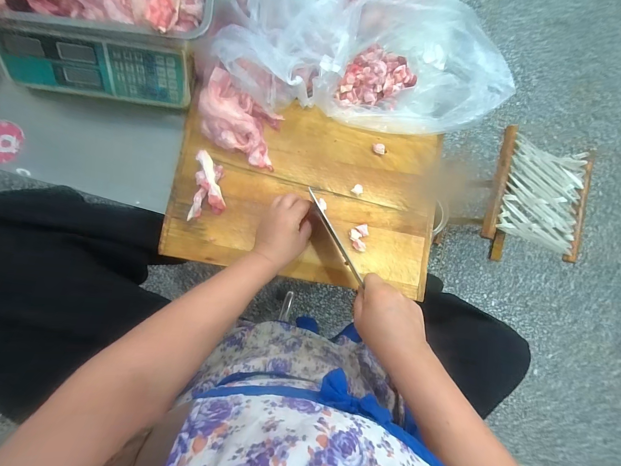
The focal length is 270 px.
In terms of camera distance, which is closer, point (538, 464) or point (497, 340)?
point (497, 340)

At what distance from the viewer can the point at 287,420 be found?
0.188 meters

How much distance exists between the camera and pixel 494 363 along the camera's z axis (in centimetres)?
50.2

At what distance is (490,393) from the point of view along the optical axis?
0.480m

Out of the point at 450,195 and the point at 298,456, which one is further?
the point at 450,195

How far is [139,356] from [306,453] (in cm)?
19.1

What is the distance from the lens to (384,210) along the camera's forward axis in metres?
0.501

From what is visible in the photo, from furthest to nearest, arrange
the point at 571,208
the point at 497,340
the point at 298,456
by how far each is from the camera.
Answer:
the point at 571,208 → the point at 497,340 → the point at 298,456

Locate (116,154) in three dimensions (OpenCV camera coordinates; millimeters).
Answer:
(-490, -199, 690)

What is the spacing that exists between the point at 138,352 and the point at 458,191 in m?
1.096

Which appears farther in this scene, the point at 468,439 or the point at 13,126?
the point at 13,126

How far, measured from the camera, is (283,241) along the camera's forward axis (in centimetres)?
41.3

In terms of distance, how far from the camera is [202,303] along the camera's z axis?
0.318m

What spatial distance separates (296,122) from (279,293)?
604mm

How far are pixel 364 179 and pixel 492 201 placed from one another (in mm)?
447

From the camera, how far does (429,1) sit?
1.545 feet

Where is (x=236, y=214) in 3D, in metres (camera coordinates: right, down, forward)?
(-0.132, -0.032, 0.490)

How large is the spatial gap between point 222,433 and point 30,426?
147 millimetres

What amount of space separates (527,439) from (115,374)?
1.310m

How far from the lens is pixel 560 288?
3.338 ft

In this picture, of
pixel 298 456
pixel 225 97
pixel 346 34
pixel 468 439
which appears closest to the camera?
pixel 298 456

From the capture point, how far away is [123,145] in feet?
2.289

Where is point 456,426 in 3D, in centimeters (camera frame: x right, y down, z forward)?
(15.0, 20.0, 28.3)
